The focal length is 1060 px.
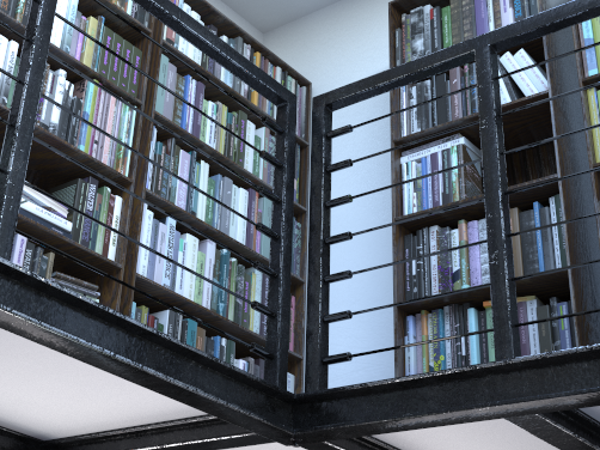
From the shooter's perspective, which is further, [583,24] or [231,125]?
[231,125]

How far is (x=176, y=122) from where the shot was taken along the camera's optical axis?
11.6 feet

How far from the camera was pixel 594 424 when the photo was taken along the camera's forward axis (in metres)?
2.52

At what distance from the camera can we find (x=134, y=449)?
9.08 ft

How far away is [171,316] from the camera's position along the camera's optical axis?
3275 mm

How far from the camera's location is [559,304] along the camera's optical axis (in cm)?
302

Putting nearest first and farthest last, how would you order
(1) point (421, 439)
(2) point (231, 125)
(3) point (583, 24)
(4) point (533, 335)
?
1. (1) point (421, 439)
2. (4) point (533, 335)
3. (3) point (583, 24)
4. (2) point (231, 125)

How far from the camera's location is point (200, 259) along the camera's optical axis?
11.4 ft

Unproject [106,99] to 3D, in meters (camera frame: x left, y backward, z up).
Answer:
(0.60, -3.26, 0.39)

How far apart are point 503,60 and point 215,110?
39.2 inches

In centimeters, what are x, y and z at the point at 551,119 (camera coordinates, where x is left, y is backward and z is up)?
(-73, -320, 31)

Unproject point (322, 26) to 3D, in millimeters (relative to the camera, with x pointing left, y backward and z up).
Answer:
(-93, -4396, 823)

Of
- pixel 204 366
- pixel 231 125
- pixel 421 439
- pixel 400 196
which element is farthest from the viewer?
pixel 231 125

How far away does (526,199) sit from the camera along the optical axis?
3245 millimetres

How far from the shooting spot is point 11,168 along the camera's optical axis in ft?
6.51

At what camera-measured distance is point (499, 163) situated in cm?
246

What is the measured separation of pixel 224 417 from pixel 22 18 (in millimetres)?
1375

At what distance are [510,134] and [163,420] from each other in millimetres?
1481

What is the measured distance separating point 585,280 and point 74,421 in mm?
1441

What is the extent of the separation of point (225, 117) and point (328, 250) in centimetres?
120

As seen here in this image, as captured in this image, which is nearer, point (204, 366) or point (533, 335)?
point (204, 366)

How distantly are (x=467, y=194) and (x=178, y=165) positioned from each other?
93cm

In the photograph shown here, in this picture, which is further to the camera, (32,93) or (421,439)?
(421,439)
